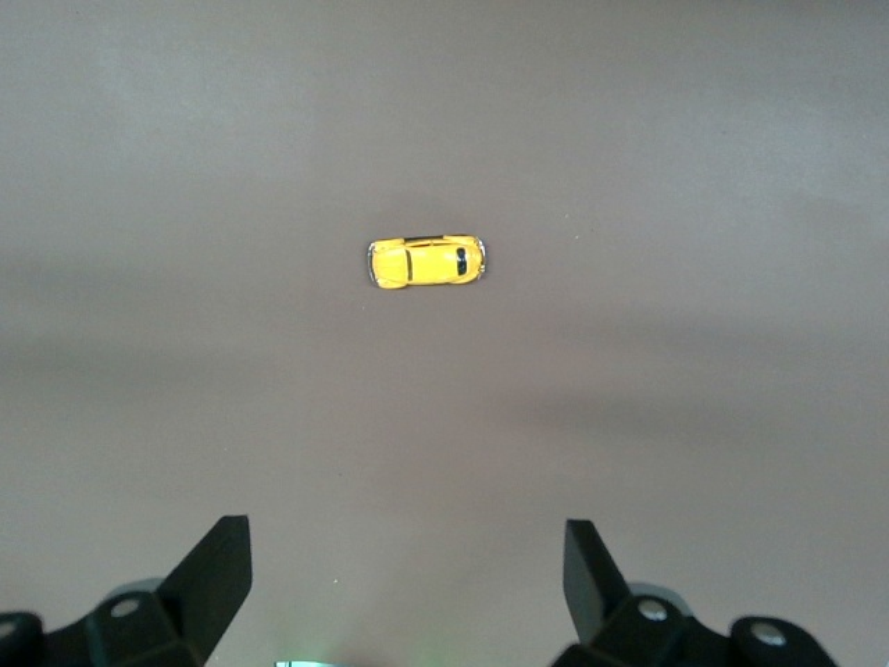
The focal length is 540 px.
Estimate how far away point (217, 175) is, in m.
0.511
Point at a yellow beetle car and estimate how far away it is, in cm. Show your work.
Pixel: (418, 260)
Endpoints: (369, 265), (485, 257)
Size in the image = √((485 − 369)² + (265 − 257)²) = 116 px
Real size ≈ 11.2 cm
Distance from the camera = focal length × real size ÷ size in the image = 540 × 11.2 ÷ 116 = 52.1 cm
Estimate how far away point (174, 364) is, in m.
0.561
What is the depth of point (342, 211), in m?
0.521
